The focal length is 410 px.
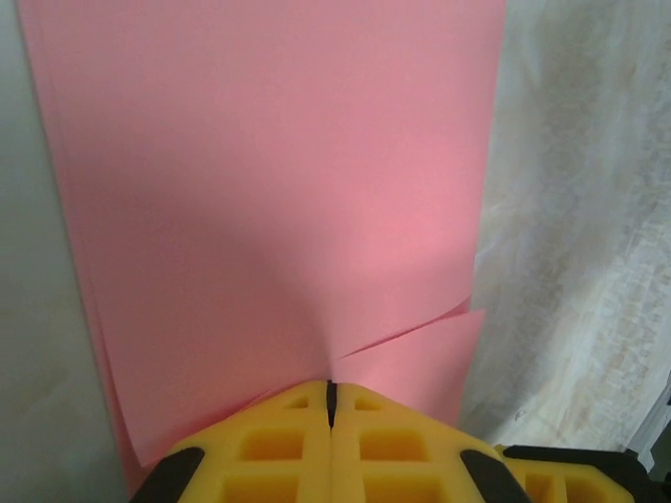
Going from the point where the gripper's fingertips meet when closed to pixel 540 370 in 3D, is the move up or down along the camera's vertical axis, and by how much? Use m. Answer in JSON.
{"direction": "down", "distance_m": 0.019}

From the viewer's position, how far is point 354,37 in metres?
0.074

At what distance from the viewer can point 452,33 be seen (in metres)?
0.091

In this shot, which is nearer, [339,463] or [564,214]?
[339,463]

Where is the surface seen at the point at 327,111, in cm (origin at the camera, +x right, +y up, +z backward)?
(0.0, 2.6, -7.5)

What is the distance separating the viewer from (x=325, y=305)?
88 millimetres

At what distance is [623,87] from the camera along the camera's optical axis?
0.168m

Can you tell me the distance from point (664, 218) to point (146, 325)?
0.333 m

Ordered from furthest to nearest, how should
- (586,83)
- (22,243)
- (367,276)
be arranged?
(586,83) > (367,276) > (22,243)

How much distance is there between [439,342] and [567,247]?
9.0cm

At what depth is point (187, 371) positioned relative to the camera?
7.1 centimetres

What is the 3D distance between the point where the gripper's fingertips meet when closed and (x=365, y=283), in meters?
0.029

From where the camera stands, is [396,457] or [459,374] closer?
[396,457]

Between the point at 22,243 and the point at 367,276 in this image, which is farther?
the point at 367,276

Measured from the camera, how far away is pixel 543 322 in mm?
177

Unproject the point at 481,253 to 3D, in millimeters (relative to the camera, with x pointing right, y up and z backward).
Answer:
(47, 1, -127)

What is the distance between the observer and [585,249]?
0.188m

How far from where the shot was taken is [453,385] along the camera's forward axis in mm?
135

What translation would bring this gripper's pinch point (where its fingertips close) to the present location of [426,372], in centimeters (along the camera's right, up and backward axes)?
(2.8, 0.0, -2.8)

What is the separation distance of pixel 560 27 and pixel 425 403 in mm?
121

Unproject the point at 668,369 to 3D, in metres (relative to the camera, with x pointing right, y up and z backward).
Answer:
(0.410, -0.138, -0.492)

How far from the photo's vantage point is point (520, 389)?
179 mm

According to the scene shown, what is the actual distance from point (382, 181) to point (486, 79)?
44 millimetres

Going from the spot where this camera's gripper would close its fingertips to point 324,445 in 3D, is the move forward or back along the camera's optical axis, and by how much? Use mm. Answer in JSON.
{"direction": "back", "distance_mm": 29}

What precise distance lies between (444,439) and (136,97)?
0.225ft

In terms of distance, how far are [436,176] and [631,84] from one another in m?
0.137

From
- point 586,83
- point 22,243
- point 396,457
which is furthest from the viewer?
point 586,83
